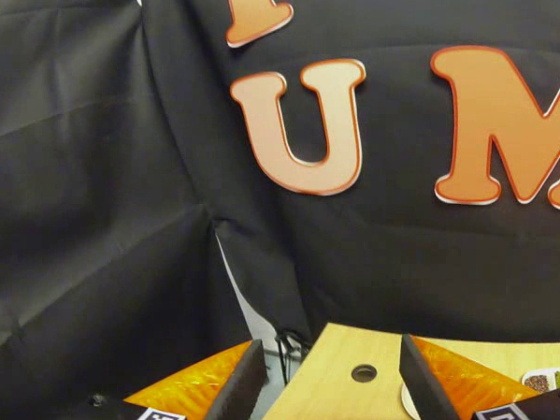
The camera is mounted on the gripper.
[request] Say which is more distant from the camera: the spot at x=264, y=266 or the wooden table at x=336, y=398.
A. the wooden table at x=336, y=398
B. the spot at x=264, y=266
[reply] B
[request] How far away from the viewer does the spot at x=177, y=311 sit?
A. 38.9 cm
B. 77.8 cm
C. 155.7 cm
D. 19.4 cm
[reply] B
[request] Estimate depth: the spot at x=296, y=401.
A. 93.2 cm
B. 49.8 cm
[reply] B
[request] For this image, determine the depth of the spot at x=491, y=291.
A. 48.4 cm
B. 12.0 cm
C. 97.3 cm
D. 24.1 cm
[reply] A
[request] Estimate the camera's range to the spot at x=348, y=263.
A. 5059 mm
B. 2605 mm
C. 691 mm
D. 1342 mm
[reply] C
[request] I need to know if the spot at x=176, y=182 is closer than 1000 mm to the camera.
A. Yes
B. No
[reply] A
